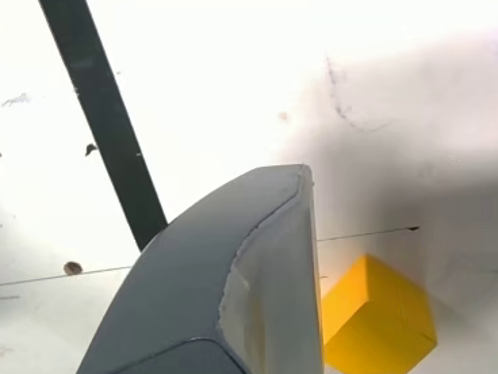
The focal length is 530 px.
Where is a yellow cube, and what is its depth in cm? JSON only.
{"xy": [376, 313], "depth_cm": 22.7}
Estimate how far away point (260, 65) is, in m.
0.22
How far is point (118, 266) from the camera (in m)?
0.27
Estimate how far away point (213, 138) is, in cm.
23.9
